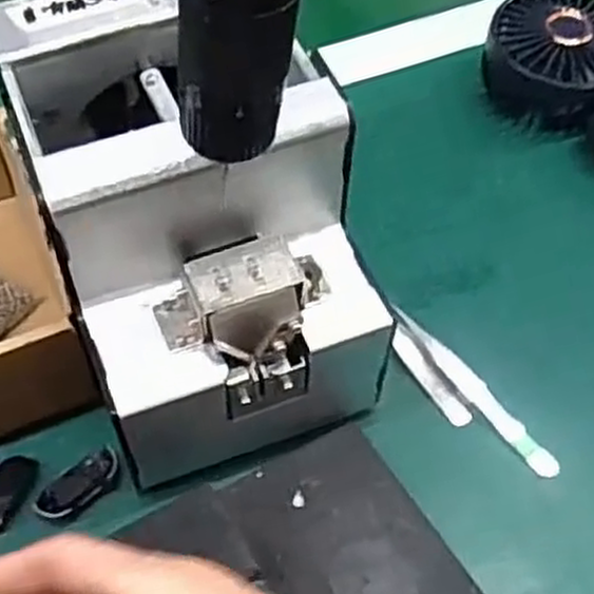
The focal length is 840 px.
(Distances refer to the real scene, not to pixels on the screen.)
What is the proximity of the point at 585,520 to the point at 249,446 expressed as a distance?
158 millimetres

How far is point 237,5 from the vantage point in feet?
0.770

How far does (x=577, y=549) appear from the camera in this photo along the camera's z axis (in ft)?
1.248

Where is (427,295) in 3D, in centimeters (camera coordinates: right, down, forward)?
(7.1, 0.1, 46.6)

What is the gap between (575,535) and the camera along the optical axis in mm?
384

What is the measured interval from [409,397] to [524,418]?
58 mm

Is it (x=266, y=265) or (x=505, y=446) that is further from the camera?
(x=505, y=446)

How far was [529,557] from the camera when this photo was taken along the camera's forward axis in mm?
378

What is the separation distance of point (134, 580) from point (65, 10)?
0.243 meters

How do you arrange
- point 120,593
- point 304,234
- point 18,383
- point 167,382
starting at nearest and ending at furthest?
point 120,593, point 167,382, point 304,234, point 18,383

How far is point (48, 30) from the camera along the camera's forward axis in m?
0.358

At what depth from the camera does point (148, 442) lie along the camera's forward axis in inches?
14.83

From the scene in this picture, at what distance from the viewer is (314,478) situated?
0.388 metres

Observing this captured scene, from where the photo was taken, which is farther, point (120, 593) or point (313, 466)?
point (313, 466)

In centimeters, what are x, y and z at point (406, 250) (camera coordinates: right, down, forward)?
(6.1, -2.4, 48.1)

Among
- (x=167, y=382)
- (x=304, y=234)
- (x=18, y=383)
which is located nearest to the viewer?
(x=167, y=382)

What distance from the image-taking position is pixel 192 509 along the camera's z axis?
0.352 m

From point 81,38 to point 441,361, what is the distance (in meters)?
0.228

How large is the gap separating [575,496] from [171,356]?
0.201 m

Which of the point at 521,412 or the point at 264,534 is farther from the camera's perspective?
the point at 521,412

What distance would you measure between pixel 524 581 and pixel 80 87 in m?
0.294

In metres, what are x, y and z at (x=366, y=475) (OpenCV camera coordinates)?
(0.032, 0.084, 0.389)

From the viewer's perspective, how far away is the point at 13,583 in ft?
0.885
